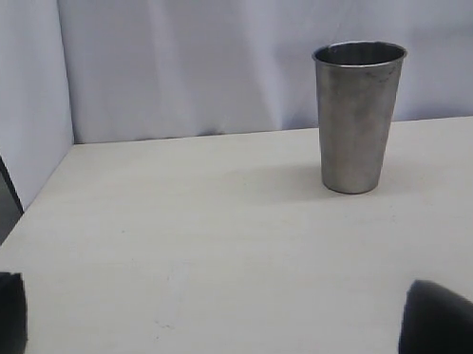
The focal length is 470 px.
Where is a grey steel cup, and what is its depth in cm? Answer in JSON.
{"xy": [356, 114], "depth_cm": 45.9}
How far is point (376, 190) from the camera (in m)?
0.516
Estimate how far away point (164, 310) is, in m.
0.392
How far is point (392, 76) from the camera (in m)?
0.442
